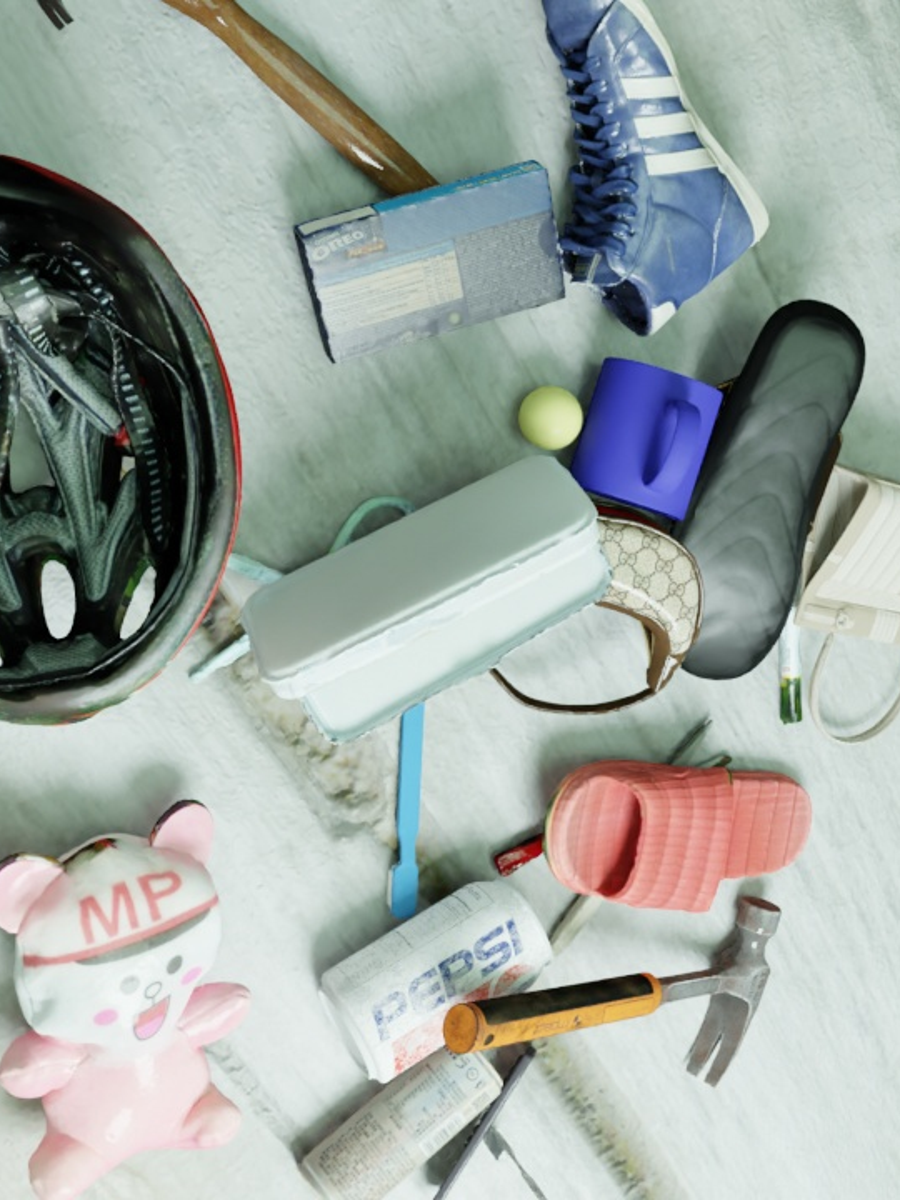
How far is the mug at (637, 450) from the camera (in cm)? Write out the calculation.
Opposite edges: (665, 369), (622, 504)
Real size parallel to the image plane ≈ 8.9 cm
Apparent size = √((665 - 622)² + (504 - 369)²) = 142 px
Focal length ≈ 1530 px
Depth = focal length × real size / apparent size = 1530 × 8.9 / 142 = 95.9 cm
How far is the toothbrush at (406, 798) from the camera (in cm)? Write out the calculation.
Opposite edges: (410, 708), (403, 920)
Real size parallel to the image plane ≈ 13.7 cm
Apparent size = √((410 - 403)² + (920 - 708)²) = 212 px
Depth = focal length × real size / apparent size = 1530 × 13.7 / 212 = 98.9 cm
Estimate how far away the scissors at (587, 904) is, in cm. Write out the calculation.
Opposite edges: (494, 865), (713, 718)
Real size parallel to the image plane ≈ 18.3 cm
Apparent size = √((713 - 494)² + (865 - 718)²) = 264 px
Depth = focal length × real size / apparent size = 1530 × 18.3 / 264 = 106.1 cm
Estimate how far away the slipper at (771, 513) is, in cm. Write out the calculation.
Opposite edges: (817, 300), (702, 677)
Real size parallel to the image plane ≈ 26.6 cm
Apparent size = √((817 - 702)² + (677 - 300)²) = 394 px
Depth = focal length × real size / apparent size = 1530 × 26.6 / 394 = 103.3 cm
